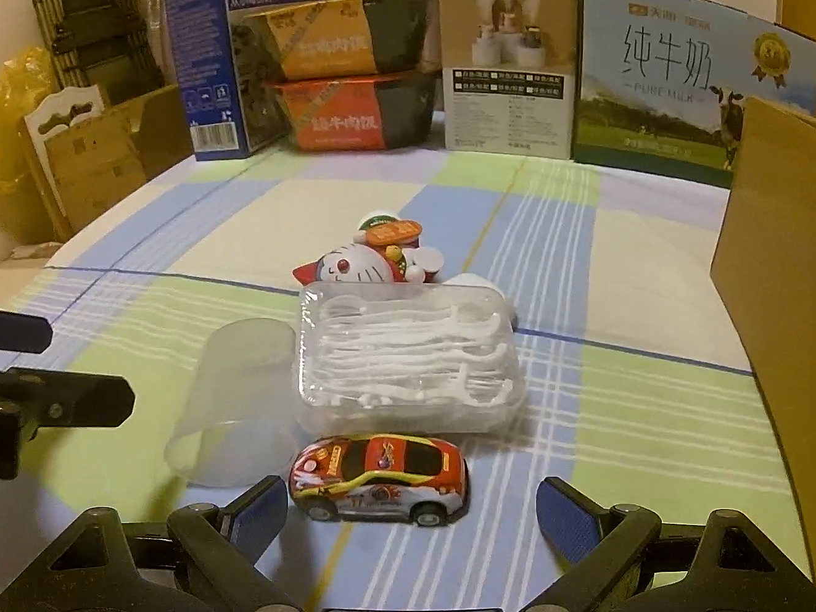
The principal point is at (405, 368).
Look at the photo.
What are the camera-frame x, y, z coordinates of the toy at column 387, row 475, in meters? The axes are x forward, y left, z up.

[0.148, 0.008, -0.033]

